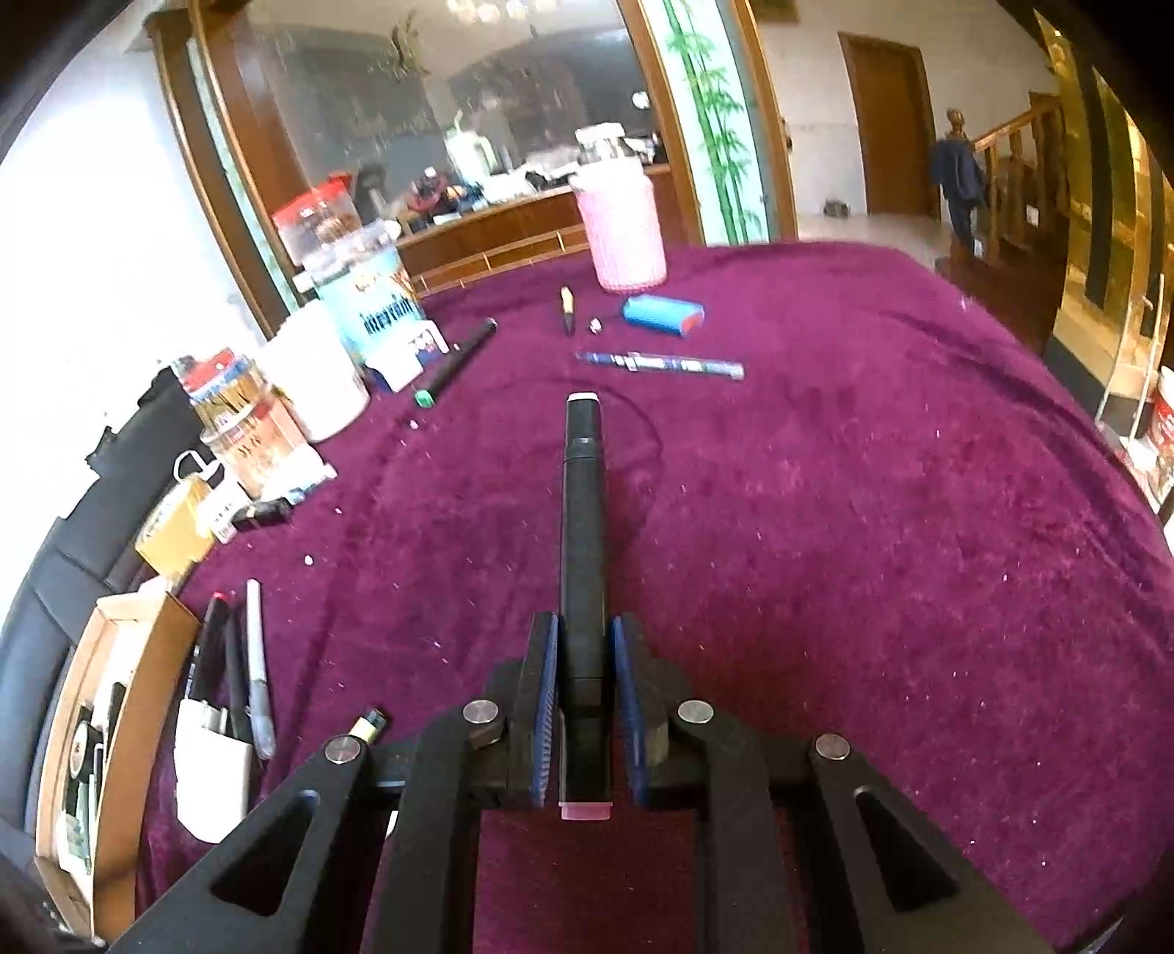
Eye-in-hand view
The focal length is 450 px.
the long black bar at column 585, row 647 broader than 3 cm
No
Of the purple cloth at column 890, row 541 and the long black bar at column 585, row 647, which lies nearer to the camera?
It looks like the long black bar is nearer.
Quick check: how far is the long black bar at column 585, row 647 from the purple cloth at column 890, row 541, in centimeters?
Looks like 14.6 cm.
